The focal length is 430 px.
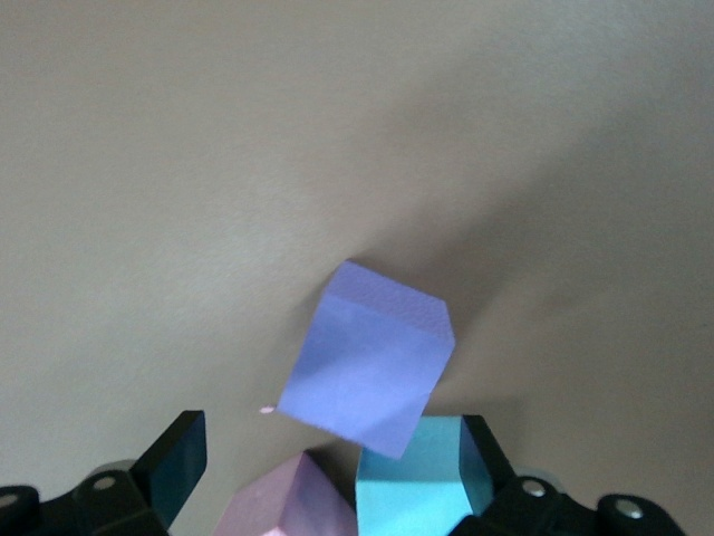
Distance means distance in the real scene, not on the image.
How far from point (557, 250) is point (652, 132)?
0.072m

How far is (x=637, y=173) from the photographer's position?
215 millimetres

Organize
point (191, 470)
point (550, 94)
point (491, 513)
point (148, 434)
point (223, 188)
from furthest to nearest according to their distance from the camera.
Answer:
1. point (148, 434)
2. point (223, 188)
3. point (550, 94)
4. point (191, 470)
5. point (491, 513)

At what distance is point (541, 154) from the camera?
21.6cm

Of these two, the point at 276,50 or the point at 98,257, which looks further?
the point at 98,257

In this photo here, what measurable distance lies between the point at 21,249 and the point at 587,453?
1.136 ft

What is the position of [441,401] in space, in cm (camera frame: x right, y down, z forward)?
(4.6, 7.3, 24.7)

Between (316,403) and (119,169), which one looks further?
(119,169)

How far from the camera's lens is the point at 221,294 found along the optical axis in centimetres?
24.3

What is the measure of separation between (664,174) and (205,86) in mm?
236

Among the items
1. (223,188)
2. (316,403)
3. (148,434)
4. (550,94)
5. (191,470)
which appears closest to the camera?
(191,470)

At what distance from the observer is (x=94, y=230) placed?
0.792ft

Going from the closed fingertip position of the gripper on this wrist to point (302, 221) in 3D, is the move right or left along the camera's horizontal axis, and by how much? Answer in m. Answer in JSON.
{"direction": "left", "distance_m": 0.020}

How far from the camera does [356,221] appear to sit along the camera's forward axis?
0.754ft

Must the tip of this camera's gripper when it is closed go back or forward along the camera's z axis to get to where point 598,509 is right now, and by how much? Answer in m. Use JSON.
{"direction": "back", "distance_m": 0.066}

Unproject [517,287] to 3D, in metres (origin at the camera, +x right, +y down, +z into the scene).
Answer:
(0.084, 0.008, 0.231)

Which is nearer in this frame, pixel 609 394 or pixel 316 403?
pixel 316 403

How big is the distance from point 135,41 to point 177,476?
210 millimetres

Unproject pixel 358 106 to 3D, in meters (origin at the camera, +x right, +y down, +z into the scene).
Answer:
(-0.001, -0.084, 0.218)

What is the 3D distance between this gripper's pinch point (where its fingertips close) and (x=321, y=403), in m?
0.024

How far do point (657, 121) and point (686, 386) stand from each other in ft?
0.469

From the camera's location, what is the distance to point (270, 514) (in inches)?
8.49

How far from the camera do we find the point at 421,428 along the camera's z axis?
0.236 m

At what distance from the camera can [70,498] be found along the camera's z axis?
104 millimetres

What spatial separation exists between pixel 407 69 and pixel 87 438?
0.288 meters

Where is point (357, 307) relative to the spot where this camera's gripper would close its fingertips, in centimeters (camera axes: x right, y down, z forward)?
(0.9, -4.8, 1.3)

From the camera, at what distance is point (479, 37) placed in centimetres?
20.8
